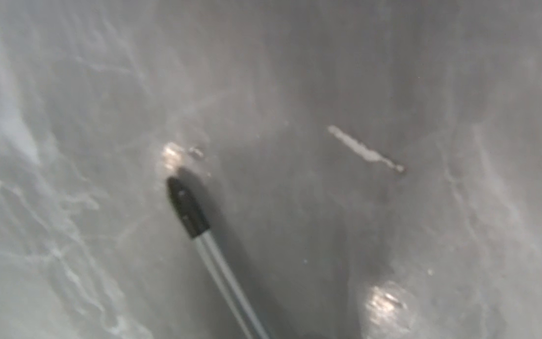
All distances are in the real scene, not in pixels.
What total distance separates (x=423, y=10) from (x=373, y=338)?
6.7 centimetres

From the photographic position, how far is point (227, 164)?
6.9 cm

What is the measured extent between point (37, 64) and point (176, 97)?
1.02 inches

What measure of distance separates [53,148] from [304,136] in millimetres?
51

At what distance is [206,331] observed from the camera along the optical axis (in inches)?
3.15

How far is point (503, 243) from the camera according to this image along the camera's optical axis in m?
0.066

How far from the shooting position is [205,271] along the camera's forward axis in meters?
0.076

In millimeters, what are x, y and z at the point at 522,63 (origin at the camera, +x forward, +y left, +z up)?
(57, -46, 18)

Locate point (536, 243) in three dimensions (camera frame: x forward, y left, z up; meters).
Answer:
(0.065, -0.058, -0.015)

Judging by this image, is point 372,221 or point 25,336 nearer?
point 372,221

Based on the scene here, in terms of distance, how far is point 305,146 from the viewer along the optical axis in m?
0.066

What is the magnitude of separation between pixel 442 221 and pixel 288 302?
3.8 centimetres

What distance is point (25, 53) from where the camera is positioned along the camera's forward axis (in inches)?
2.69

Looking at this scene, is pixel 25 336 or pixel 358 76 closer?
pixel 358 76

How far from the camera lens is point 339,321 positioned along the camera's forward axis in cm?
7.4

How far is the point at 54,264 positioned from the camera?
81 mm

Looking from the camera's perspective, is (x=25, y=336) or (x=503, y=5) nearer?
(x=503, y=5)

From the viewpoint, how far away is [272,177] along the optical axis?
0.068m

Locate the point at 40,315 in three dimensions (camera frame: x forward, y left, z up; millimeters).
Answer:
(86, 56, -34)

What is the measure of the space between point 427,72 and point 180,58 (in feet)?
0.150

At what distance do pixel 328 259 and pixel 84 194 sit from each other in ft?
0.178
